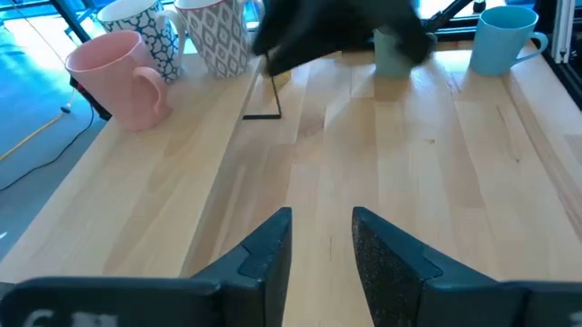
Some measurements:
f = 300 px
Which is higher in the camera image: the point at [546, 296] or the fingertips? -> the fingertips
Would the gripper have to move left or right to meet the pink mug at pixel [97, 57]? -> left
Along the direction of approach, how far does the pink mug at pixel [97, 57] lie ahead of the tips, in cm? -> 28.9 cm
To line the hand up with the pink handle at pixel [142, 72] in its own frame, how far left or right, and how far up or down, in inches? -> 7.2 in to the left, 1.7 in up
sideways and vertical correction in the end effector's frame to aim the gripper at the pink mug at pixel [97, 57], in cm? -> 25.5 cm to the left, 5.9 cm up
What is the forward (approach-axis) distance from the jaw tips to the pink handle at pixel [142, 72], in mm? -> 253 mm
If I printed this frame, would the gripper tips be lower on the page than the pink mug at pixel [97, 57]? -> yes
